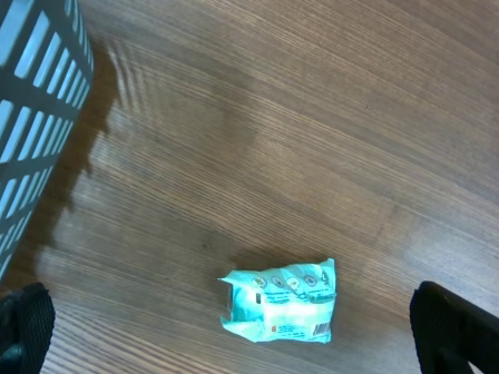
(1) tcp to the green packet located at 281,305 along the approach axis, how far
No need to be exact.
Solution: About 16 cm.
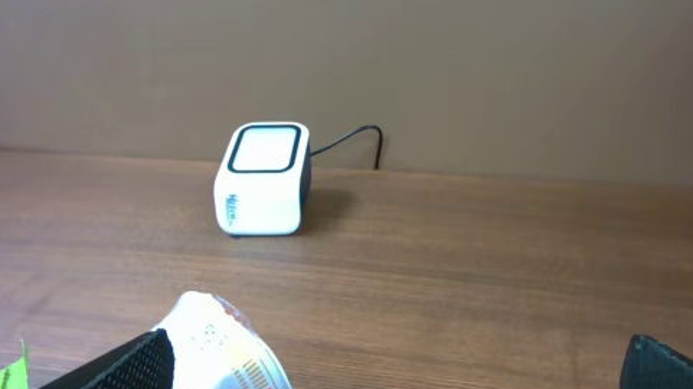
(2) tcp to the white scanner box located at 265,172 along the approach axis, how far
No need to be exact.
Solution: About 38 cm.
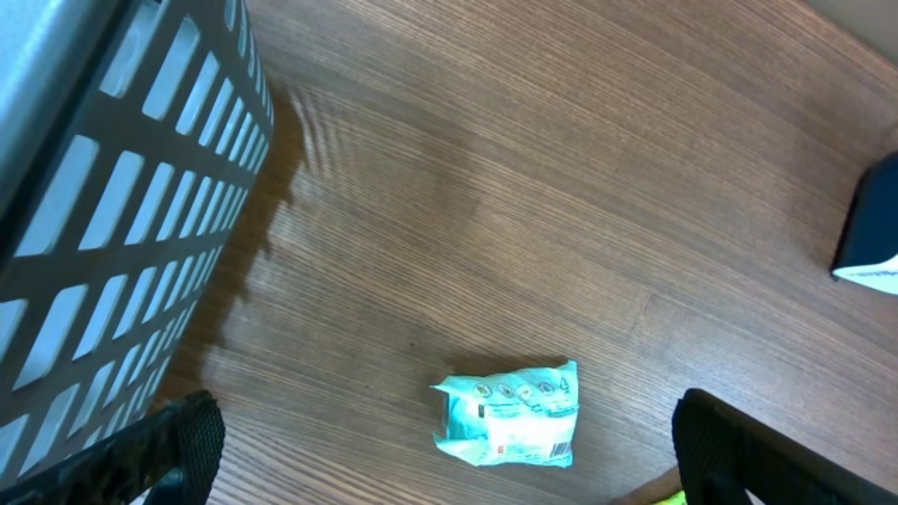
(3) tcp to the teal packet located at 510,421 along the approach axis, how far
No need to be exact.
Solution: About 16 cm.
